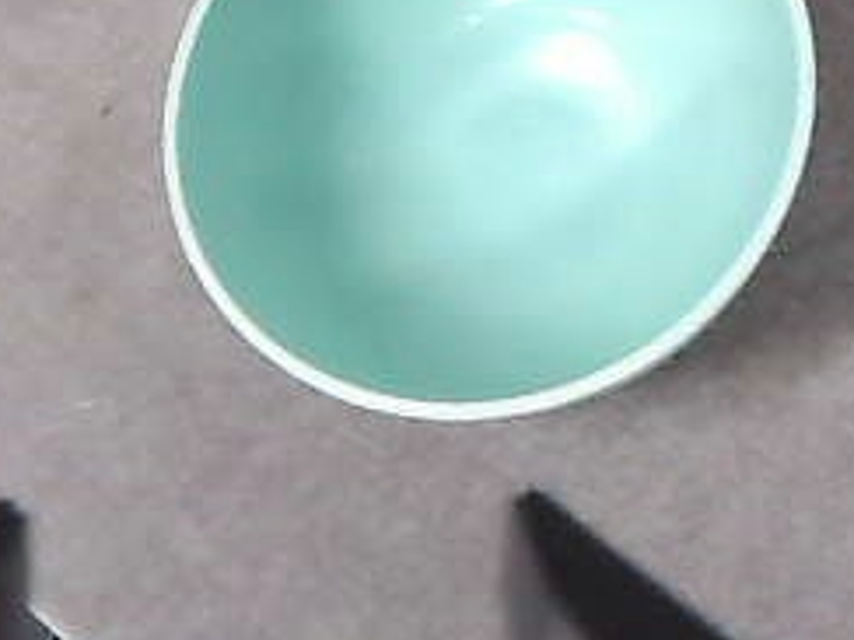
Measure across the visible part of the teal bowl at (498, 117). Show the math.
Actual size ~ 11.8 cm
Edge pixels: (162, 113), (813, 113)
Size in pixels = 813 - 162 = 651 px
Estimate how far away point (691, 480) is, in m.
0.306
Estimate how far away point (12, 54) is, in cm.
39.4
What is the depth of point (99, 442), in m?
0.352
